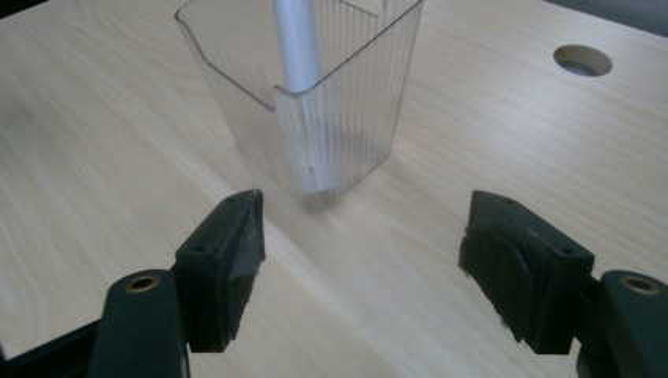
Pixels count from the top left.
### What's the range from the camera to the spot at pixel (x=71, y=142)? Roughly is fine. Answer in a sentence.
The spot at pixel (x=71, y=142) lies at roughly 11 inches from the camera.

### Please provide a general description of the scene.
A transparent, ribbed plastic container holding a pale cylindrical rod stands on a light wood-grain tabletop. Two dark gripper fingers extend into view from the lower left and lower right. A round hole is visible in the tabletop toward the upper right.

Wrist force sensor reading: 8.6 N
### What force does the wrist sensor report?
The wrist sensor reports a force of 8.6 N.

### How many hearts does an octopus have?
An octopus has three hearts.

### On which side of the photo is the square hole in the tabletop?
The right side, but the hole is round.

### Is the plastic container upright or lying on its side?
Upright.

